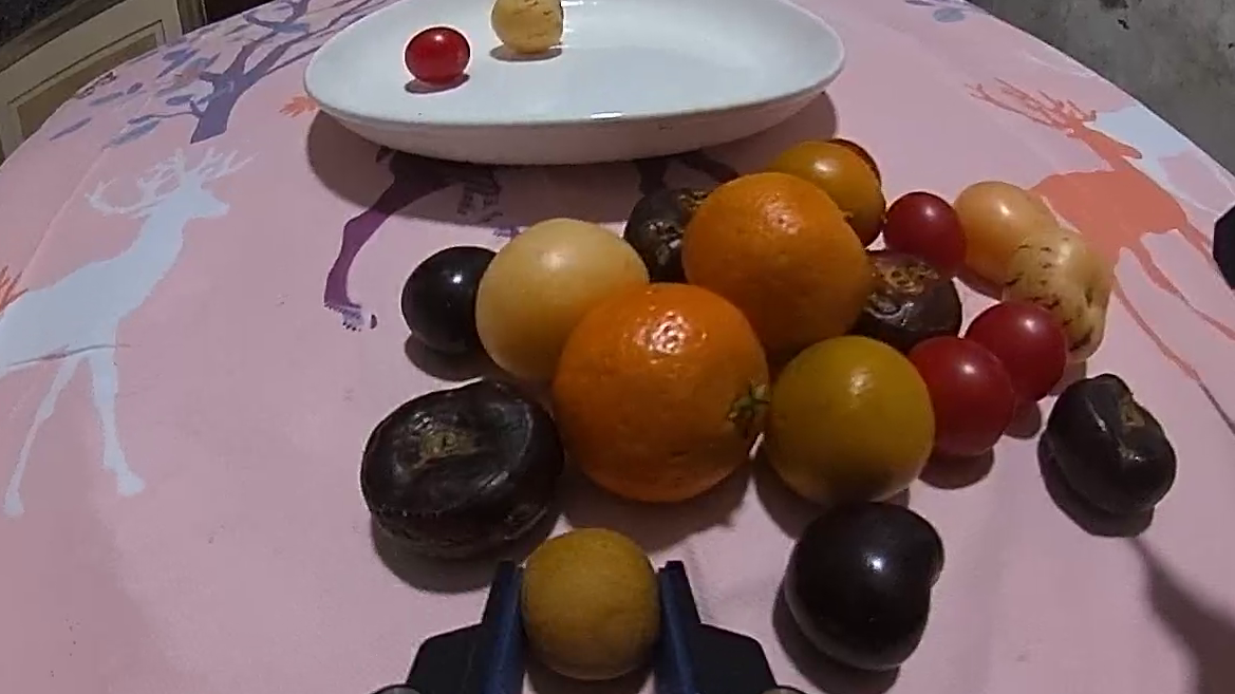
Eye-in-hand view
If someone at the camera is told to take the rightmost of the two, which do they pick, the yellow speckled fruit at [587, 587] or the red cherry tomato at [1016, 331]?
the red cherry tomato
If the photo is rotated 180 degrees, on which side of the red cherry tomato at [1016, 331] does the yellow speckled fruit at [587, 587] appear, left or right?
right
